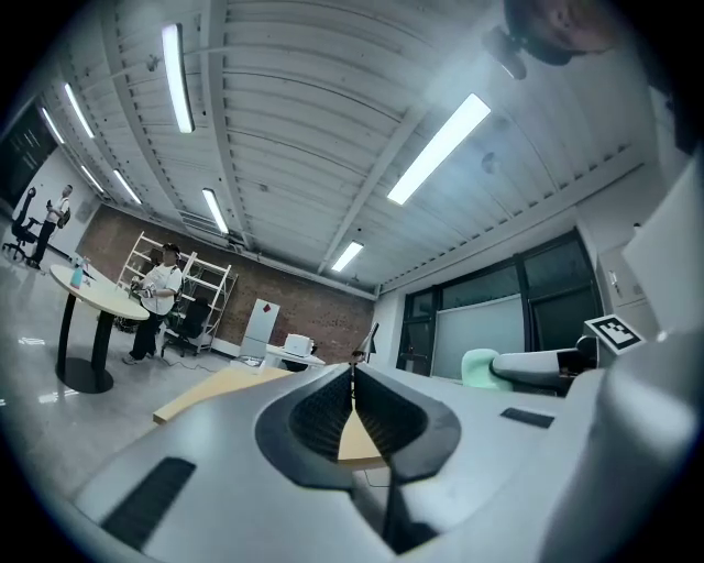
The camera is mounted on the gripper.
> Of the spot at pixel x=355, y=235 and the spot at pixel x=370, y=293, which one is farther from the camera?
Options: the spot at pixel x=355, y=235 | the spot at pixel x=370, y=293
the spot at pixel x=370, y=293
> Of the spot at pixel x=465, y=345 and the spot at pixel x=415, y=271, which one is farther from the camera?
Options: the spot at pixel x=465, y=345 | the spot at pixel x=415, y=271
the spot at pixel x=415, y=271
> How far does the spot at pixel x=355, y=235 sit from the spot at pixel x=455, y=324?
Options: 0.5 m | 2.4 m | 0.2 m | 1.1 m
2.4 m
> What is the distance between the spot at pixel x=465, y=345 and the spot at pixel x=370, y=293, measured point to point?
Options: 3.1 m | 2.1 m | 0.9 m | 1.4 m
3.1 m
